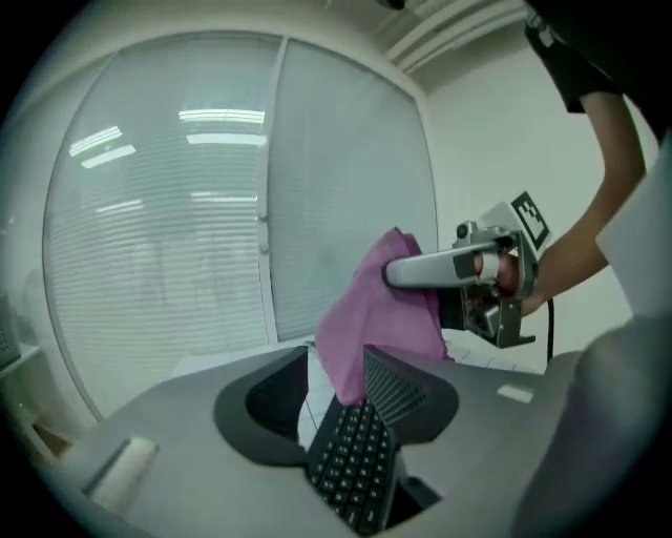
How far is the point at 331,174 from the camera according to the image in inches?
23.70

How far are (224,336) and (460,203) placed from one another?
55.50 inches

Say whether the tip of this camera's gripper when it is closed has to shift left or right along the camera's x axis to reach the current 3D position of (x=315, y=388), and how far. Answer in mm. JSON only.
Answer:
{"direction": "left", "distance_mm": 54}

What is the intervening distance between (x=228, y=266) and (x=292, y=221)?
27.0 cm

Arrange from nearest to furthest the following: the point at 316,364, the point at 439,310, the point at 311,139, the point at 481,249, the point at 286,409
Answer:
1. the point at 286,409
2. the point at 481,249
3. the point at 439,310
4. the point at 316,364
5. the point at 311,139

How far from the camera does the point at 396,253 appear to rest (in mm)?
137

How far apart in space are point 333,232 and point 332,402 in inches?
21.74

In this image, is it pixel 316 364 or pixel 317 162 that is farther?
pixel 317 162

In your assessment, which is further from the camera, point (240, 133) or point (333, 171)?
point (333, 171)

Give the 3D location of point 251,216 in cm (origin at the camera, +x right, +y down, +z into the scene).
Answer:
(-28.1, -17.0, 47.8)

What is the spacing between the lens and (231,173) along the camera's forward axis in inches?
16.92

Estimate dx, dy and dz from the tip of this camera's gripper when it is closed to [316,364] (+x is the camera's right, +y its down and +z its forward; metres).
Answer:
(-0.061, 0.214, 0.288)

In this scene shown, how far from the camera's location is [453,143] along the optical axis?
30.95 inches

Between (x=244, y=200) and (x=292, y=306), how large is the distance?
413mm

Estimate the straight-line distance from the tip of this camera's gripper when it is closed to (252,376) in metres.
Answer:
0.068

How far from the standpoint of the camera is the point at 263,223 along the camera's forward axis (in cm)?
48.9

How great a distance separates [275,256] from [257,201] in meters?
0.200

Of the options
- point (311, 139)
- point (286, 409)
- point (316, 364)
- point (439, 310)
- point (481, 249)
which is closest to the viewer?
point (286, 409)

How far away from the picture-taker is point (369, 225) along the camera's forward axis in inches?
27.78

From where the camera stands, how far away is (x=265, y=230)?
0.493m

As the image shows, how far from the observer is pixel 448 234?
904 mm

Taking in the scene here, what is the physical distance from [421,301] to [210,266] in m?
0.572

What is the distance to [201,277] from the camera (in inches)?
16.65

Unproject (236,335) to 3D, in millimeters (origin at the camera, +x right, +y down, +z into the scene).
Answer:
(-348, 239, 479)

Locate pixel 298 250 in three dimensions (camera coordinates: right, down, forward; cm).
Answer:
(-13.7, -6.4, 57.2)

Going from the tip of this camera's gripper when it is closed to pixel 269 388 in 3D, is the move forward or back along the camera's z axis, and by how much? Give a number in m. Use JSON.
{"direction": "back", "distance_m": 0.047}

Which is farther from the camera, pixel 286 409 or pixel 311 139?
pixel 311 139
